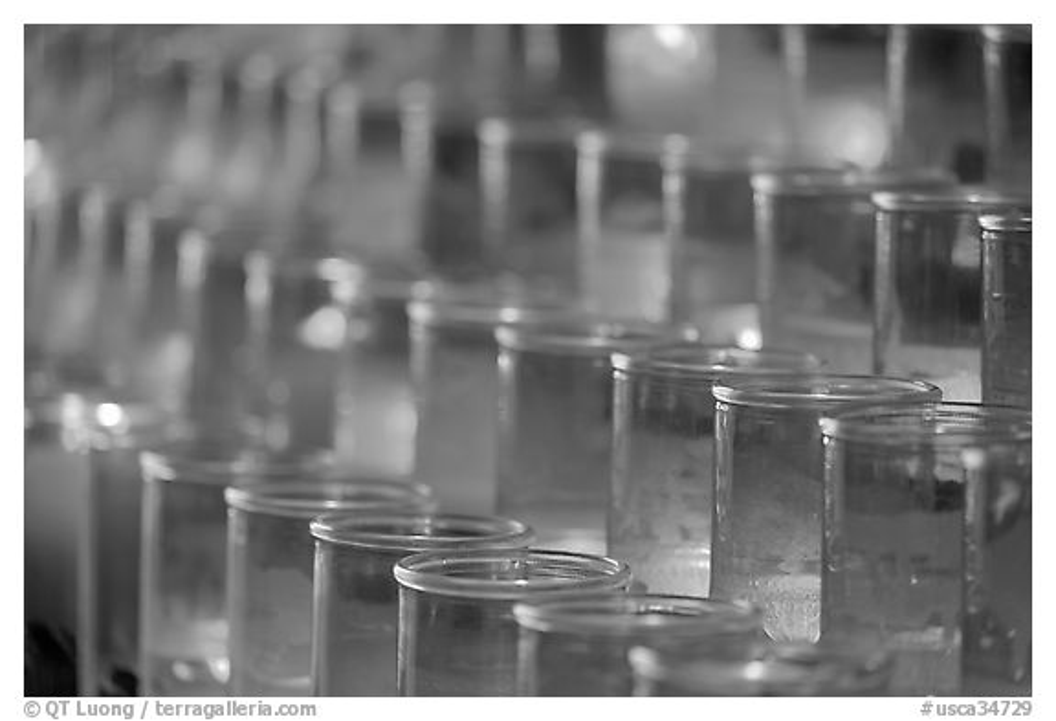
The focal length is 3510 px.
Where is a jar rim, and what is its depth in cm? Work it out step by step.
Position in the image: (769, 666)
Edges: (631, 665), (891, 668)
Span in the image = √((891 - 631)² + (668 - 665)²) = 260 px
Real span ≈ 5.9 cm
Depth = focal length · real span / span in the image = 3510 · 5.9 / 260 = 79.7 cm
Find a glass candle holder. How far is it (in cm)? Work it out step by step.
Position in the image: (114, 545)
Edges: (99, 692), (125, 402)
Span in the image = √((125 - 99)² + (692 - 402)²) = 291 px
Real span ≈ 10.1 cm
Depth = focal length · real span / span in the image = 3510 · 10.1 / 291 = 121.8 cm
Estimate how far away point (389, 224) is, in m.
1.50
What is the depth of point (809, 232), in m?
1.04
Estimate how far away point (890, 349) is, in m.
0.98
